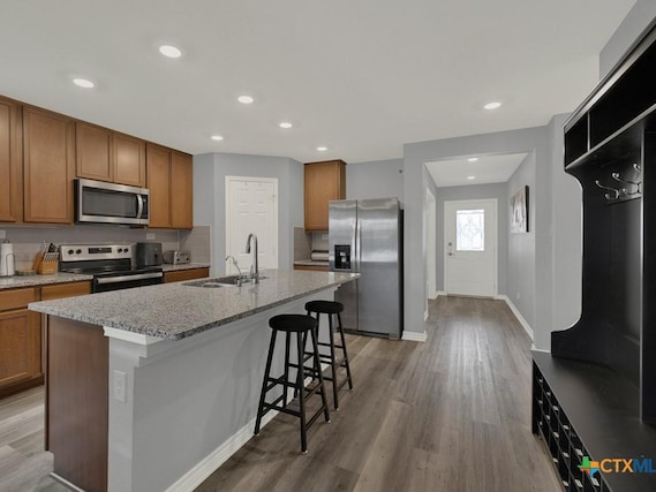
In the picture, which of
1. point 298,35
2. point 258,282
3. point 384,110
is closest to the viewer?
point 298,35

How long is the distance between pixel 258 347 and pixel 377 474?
3.25 ft

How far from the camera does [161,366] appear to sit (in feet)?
4.87

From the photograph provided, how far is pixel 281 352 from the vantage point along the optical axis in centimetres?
250

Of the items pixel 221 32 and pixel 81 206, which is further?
pixel 81 206

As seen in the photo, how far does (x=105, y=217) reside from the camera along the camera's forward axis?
3.45 m

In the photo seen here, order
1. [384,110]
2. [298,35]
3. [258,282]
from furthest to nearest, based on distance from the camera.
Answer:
[384,110]
[258,282]
[298,35]

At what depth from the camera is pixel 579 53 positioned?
2.27 m

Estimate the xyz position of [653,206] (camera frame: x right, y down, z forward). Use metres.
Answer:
(1.30, -0.16, 1.42)

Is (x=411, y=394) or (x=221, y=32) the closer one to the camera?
(x=221, y=32)

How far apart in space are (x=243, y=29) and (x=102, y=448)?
225 cm

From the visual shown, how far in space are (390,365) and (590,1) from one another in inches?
118

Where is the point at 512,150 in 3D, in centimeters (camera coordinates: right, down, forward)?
(200, -104, 377)

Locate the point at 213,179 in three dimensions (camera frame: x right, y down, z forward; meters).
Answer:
(-1.55, -0.90, 4.47)

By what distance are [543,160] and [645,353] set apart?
278 centimetres

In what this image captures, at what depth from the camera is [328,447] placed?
79.2 inches

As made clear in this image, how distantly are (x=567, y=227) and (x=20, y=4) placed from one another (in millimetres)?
4334

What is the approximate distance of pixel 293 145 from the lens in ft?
13.9

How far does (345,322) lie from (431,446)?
2.51 meters

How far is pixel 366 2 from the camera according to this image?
1.74 meters

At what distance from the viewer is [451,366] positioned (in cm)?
335

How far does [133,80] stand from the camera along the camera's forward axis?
96.5 inches

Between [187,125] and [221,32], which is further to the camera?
[187,125]
